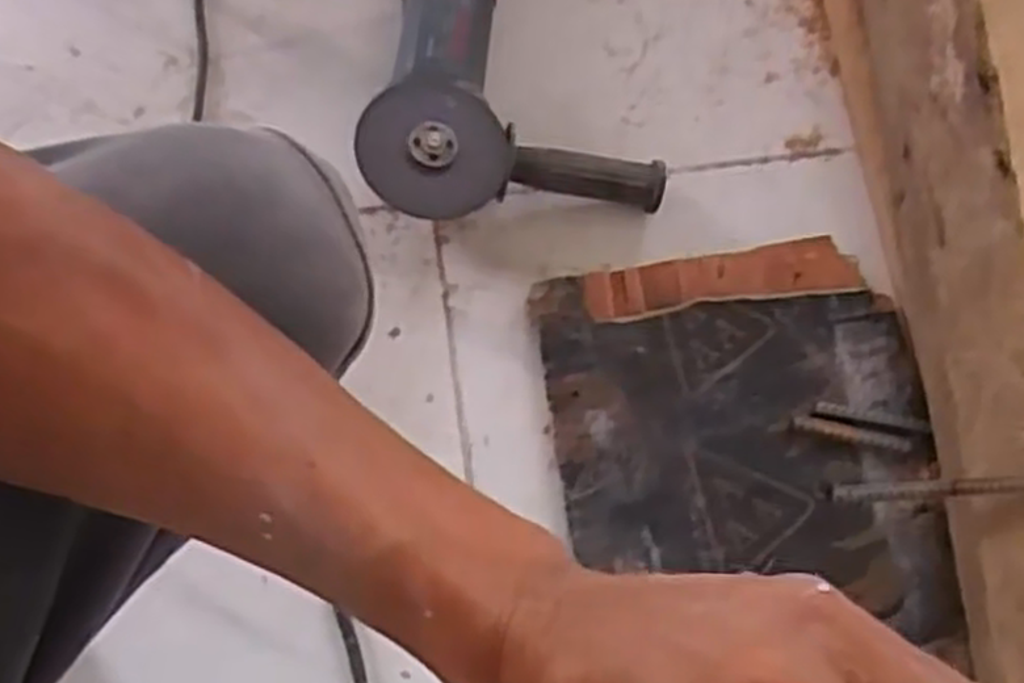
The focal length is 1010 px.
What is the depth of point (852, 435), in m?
0.679
